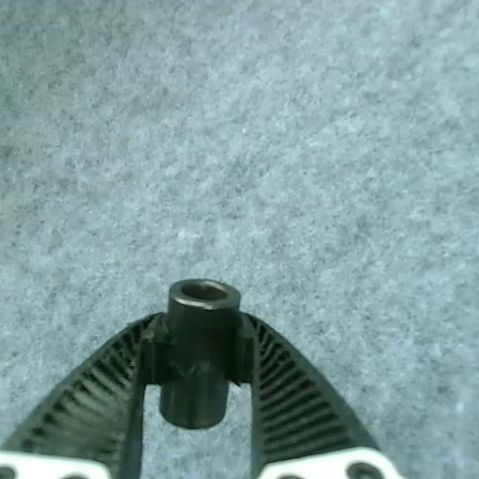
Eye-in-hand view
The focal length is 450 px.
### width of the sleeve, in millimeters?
Something like 25mm.

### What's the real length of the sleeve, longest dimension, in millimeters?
It's 38mm long.

